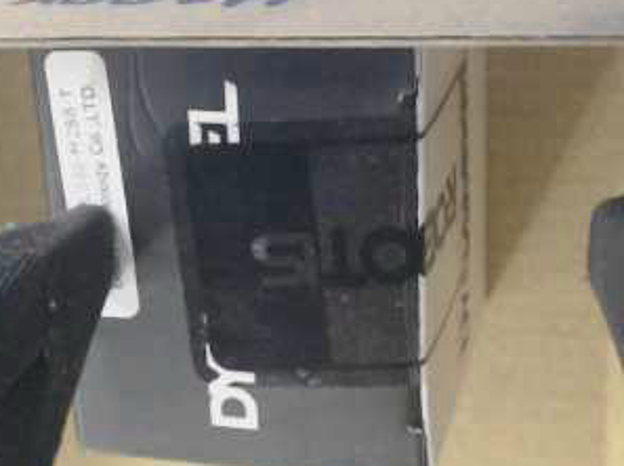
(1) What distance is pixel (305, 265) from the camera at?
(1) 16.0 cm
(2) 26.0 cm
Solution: 1
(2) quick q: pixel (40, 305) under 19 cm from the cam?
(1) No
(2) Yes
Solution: 2
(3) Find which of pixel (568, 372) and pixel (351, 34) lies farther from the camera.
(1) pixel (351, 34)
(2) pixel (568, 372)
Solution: 2
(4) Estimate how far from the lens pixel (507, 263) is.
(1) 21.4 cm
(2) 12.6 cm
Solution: 1
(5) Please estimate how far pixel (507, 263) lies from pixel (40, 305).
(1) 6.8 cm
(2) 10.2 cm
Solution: 2
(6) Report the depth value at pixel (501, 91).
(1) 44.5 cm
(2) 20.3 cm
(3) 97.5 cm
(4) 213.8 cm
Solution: 2
